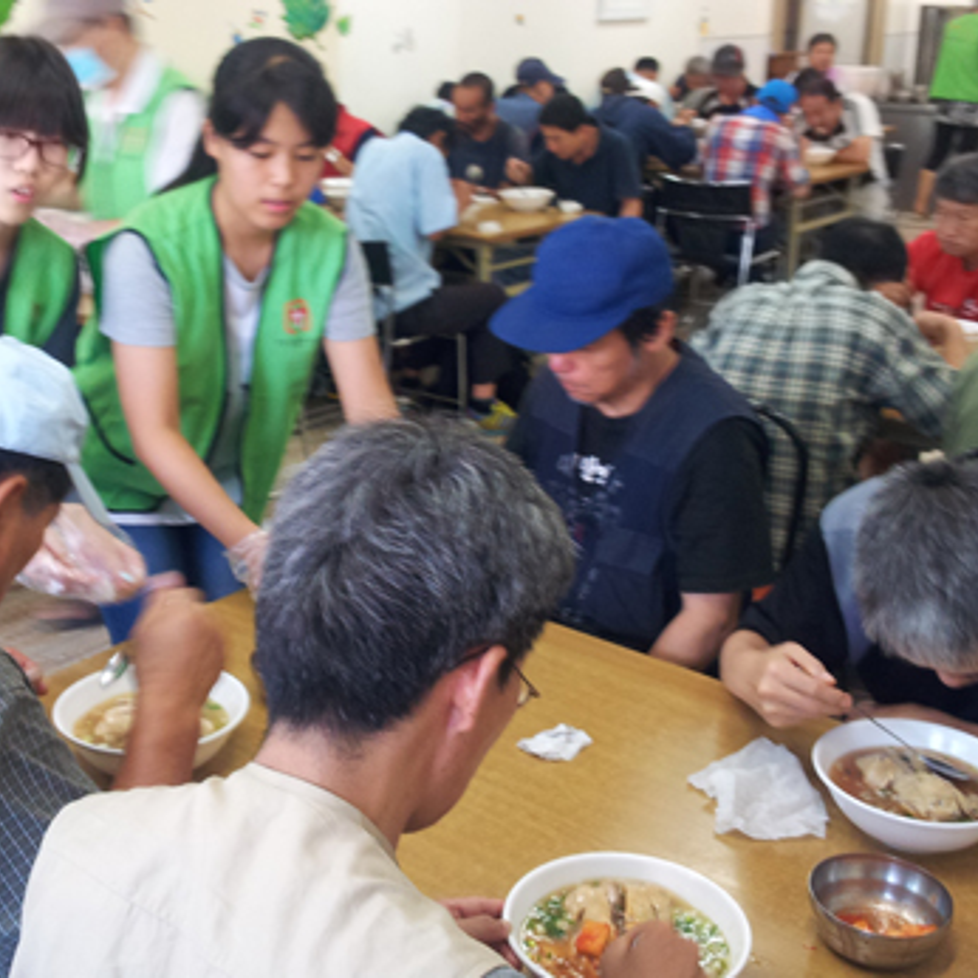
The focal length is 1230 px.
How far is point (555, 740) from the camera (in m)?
1.55
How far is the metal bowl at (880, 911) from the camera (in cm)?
125.9
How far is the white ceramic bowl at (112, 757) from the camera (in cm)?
160.1
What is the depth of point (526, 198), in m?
5.91
